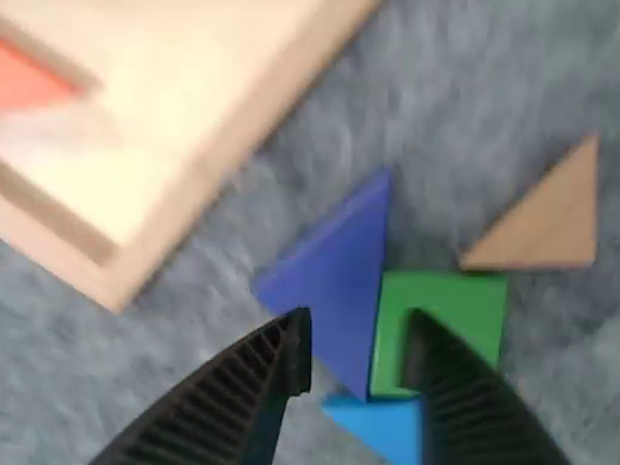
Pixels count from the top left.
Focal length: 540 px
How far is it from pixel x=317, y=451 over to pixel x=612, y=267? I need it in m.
0.102
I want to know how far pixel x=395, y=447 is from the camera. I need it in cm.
15.5
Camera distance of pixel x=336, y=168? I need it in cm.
14.5
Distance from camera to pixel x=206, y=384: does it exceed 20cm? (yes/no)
no
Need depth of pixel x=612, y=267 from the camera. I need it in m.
0.152
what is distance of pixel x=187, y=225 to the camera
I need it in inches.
5.5
